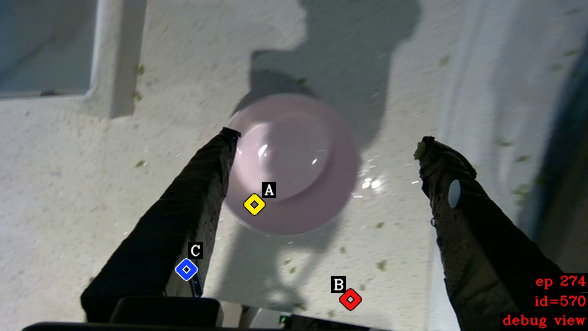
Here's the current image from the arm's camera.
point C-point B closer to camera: point C
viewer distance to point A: 30 centimetres
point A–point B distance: 16 centimetres
